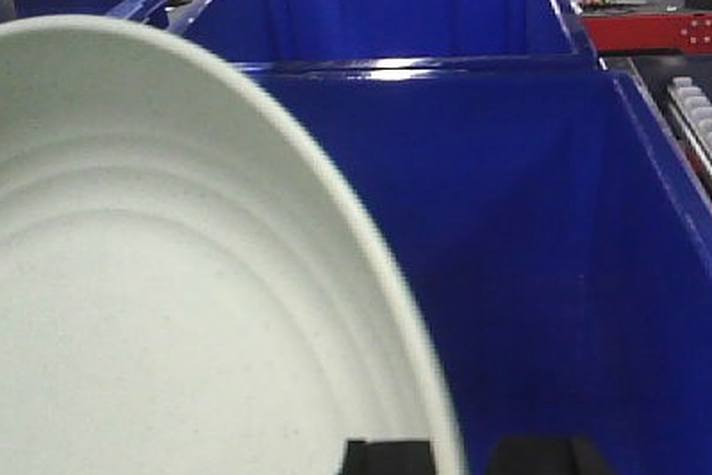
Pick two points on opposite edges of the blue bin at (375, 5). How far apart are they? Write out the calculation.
Actual size ~ 34.8 cm
Endpoints: (186, 7), (569, 4)
Apparent size = sqrt((569 - 186)**2 + (7 - 4)**2) = 383 px
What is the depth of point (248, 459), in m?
0.164
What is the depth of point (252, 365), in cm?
16.7
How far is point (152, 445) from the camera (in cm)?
17.0
